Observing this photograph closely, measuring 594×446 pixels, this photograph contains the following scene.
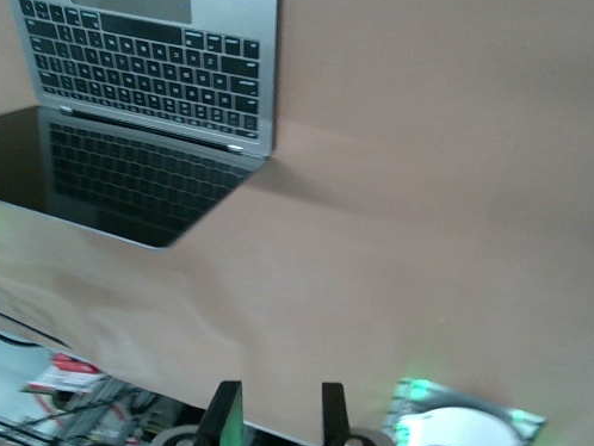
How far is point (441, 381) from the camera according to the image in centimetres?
61.3

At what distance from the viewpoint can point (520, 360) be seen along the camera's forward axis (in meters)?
0.55

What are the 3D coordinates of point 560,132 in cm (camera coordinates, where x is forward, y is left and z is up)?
(40.1, -23.3, 8.0)

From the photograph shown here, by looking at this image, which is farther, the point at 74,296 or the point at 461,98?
the point at 74,296

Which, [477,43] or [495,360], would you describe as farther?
[495,360]

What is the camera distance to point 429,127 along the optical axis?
1.433ft

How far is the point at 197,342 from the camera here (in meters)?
0.74

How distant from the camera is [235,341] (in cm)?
71.1

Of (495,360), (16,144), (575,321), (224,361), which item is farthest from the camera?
(224,361)

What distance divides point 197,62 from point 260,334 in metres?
0.39

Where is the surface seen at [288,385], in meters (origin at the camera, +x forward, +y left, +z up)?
(0.732, 0.014, -0.262)

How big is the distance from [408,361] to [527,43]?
1.358 feet

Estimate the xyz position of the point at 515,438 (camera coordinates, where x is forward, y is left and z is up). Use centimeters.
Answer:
(62.3, -30.8, -30.3)

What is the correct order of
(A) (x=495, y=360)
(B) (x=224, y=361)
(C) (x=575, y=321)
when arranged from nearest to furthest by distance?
(C) (x=575, y=321) < (A) (x=495, y=360) < (B) (x=224, y=361)

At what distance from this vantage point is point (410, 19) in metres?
0.39

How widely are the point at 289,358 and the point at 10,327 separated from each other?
0.59 m

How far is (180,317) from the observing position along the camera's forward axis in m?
0.72

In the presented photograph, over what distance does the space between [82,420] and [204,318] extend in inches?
40.20

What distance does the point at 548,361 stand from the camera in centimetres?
53.9

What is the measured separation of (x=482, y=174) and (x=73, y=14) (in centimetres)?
44.5

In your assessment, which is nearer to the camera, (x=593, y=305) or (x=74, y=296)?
(x=593, y=305)

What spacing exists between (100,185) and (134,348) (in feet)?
1.61

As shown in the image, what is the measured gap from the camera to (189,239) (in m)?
0.62
